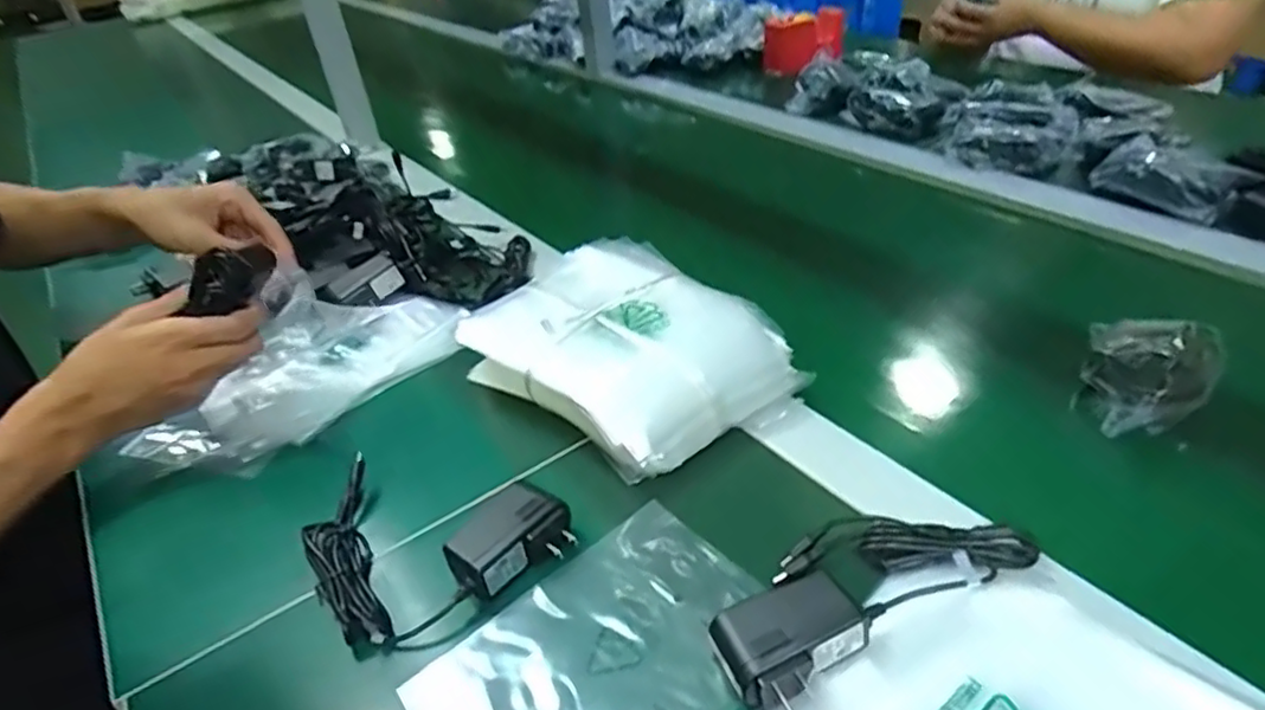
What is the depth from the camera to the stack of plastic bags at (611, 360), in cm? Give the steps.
Edge pixels: (455, 332), (812, 378)
Real span parallel to the image plane ≈ 27.6 cm
Span in pixels = √((812 − 455)² + (378 − 332)²) = 360 px
Focal length ≈ 740 px
Depth = focal length × real span / span in pixels = 740 × 27.6 / 360 = 56.7 cm
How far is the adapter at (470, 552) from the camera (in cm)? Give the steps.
Edge pixels: (301, 541), (577, 541)
Real span parallel to the image plane ≈ 17.8 cm
Span in pixels = 577 − 301 = 276 px
Depth = focal length × real span / span in pixels = 740 × 17.8 / 276 = 47.7 cm
